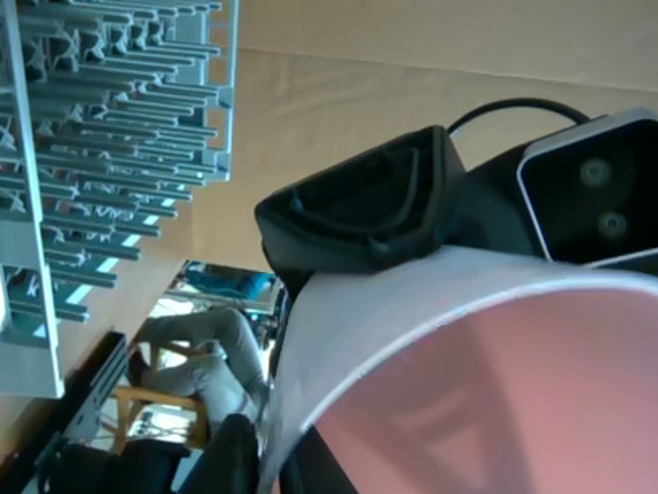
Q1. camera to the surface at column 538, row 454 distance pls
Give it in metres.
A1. approximately 0.133 metres

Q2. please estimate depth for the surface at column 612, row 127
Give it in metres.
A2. approximately 0.175 metres

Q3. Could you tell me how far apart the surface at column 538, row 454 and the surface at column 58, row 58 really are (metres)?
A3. approximately 0.461 metres

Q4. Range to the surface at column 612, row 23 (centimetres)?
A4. approximately 80.7 centimetres

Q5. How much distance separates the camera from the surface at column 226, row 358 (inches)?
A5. approximately 78.7 inches

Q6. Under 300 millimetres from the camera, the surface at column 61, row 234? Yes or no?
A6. no

